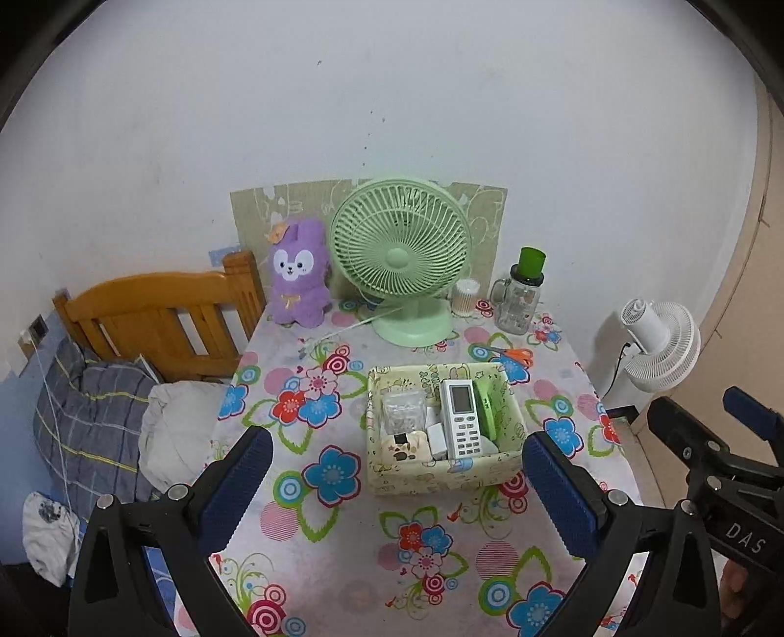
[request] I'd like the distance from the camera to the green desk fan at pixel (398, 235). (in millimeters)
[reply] 398 mm
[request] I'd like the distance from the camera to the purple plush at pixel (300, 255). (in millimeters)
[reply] 568 mm
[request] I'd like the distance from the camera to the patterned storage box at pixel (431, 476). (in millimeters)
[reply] 318 mm
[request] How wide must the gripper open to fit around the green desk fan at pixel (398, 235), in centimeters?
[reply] 21.4 cm
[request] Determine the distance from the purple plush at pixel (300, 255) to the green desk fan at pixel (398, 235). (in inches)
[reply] 10.3 in
